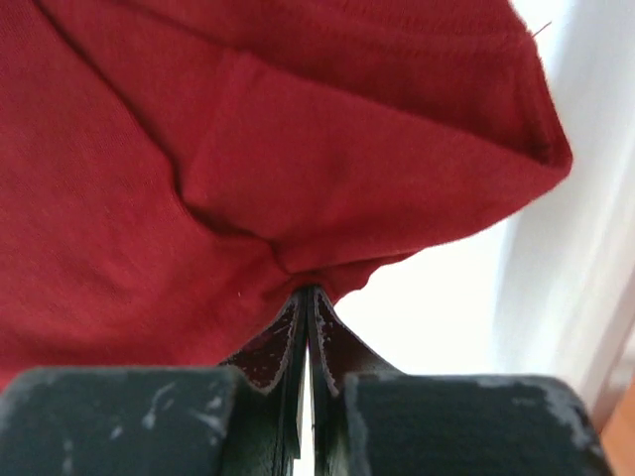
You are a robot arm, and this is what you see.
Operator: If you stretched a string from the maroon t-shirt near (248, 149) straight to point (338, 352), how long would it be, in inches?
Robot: 2.8 inches
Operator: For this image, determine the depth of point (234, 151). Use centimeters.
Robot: 12.2 centimeters
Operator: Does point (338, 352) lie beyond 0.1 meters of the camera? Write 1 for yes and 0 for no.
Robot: 0
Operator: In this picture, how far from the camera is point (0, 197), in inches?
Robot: 5.1 inches
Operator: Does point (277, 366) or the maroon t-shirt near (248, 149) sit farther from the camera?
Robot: the maroon t-shirt near (248, 149)
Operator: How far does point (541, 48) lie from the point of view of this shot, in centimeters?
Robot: 11.6 centimeters
